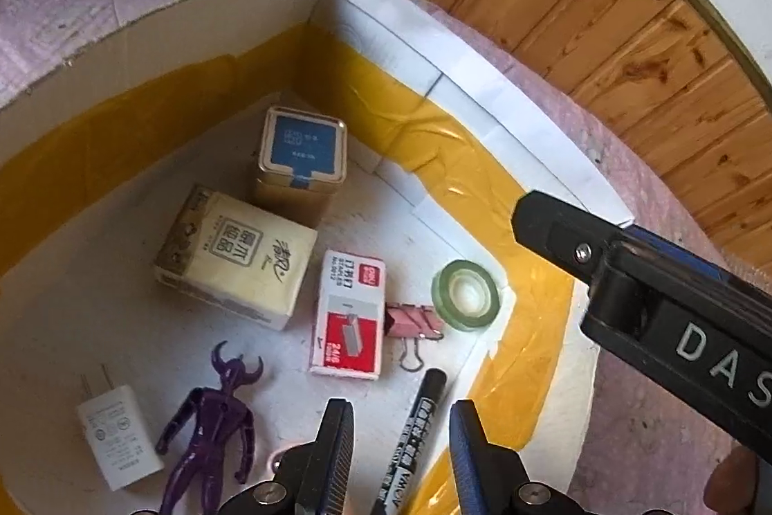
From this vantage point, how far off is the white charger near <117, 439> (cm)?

15.2 cm.

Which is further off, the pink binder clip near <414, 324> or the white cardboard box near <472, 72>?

The more distant is the pink binder clip.

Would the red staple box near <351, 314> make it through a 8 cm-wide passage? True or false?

True

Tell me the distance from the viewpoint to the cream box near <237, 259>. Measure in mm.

The camera is 199 mm from the cream box near <237, 259>.

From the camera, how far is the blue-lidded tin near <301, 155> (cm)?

I'd estimate 20.7 cm.

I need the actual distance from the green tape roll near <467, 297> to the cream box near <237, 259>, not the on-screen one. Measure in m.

Roughly 0.151 m in a straight line.

